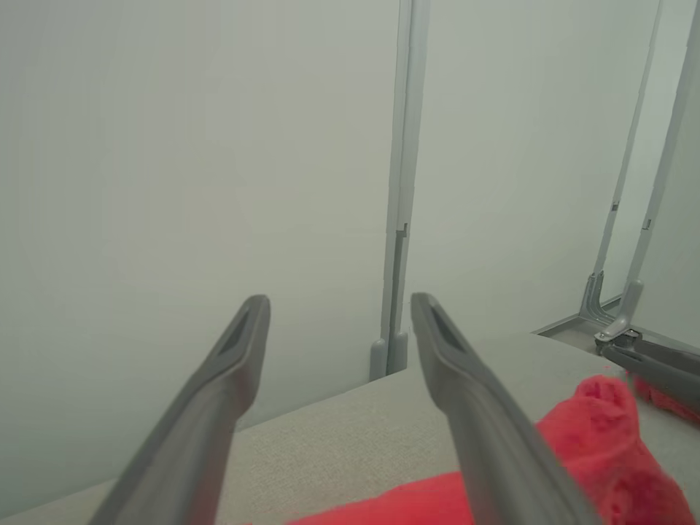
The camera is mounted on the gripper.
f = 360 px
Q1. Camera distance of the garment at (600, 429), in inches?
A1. 11.3 in.

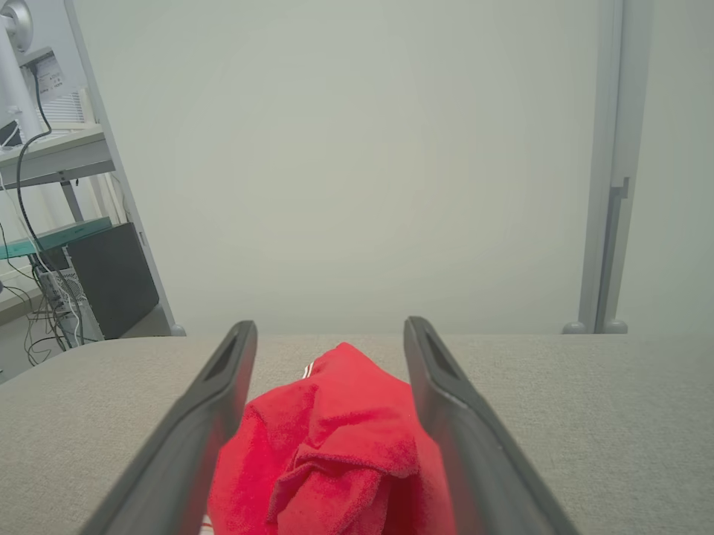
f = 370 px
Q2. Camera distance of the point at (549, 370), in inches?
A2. 14.9 in.

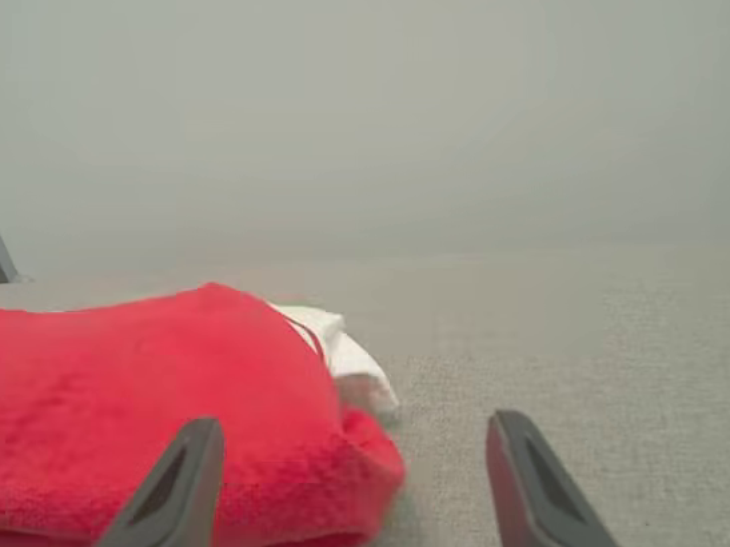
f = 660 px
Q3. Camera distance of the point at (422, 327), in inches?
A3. 14.4 in.

